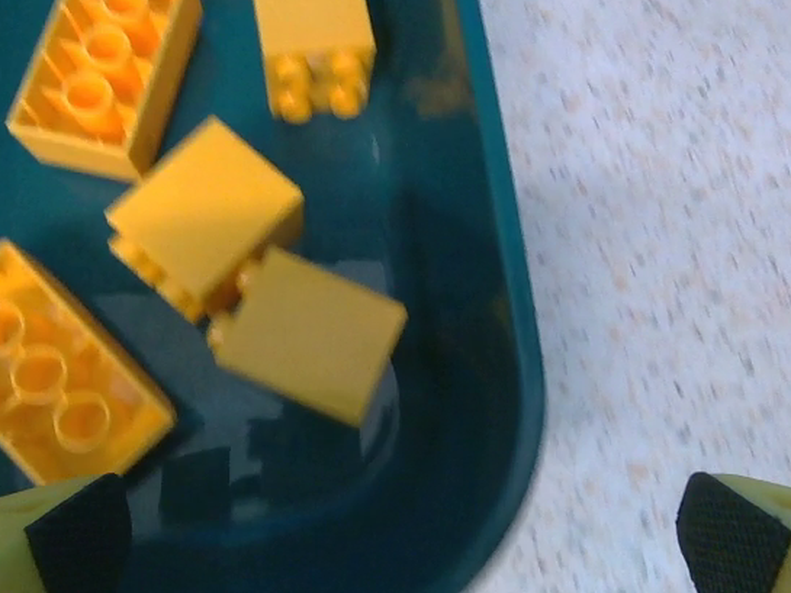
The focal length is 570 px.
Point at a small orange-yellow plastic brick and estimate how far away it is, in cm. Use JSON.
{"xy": [311, 6], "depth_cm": 16.2}
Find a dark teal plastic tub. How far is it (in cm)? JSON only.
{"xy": [282, 524], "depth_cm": 15.6}
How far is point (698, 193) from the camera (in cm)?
20.7
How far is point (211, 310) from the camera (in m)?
0.149
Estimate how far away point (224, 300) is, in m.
0.150
